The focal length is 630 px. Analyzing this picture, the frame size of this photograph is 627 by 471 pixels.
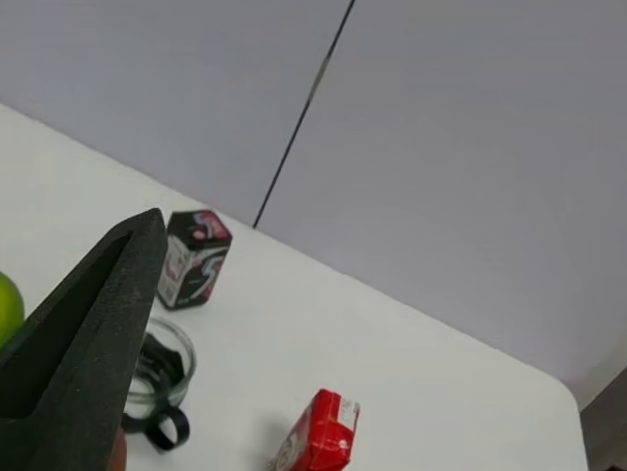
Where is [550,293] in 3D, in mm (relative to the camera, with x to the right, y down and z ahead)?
(250, 61, 642)

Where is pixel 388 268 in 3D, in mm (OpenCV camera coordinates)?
(83, 36, 673)

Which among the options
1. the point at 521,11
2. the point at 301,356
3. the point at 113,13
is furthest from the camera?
the point at 113,13

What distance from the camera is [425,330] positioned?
0.670m

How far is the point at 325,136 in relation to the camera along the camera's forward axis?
613 mm

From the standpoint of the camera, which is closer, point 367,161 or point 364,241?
point 367,161

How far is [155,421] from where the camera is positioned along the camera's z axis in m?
0.430

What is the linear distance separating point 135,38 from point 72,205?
171mm

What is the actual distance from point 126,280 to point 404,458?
0.465 meters

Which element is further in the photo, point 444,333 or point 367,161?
point 444,333

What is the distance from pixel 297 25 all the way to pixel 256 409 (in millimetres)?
335

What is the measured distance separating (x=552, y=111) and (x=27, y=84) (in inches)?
20.75

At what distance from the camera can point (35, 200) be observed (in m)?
0.591

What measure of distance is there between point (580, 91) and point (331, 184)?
0.249m

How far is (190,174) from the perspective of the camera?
0.673 m

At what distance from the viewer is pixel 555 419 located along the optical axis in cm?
63.6

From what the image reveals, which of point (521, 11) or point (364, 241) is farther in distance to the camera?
point (364, 241)

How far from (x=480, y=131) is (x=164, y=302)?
1.057 feet

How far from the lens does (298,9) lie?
55.9cm

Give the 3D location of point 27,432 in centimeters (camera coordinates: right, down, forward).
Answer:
(-3.2, 2.2, 7.1)

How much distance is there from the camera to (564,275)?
62.9 centimetres

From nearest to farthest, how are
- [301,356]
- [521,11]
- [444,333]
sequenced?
[521,11]
[301,356]
[444,333]

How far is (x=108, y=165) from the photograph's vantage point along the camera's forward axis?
2.234 ft
